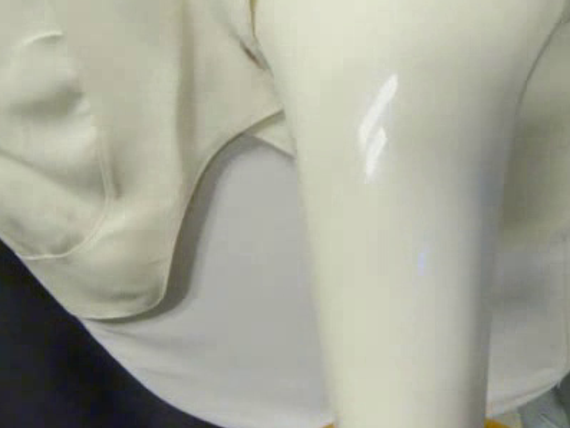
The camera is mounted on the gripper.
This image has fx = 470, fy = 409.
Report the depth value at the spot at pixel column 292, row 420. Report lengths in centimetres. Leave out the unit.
34.6
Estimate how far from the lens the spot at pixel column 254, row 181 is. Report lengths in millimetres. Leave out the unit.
214
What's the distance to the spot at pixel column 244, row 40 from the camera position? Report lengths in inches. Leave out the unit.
6.5
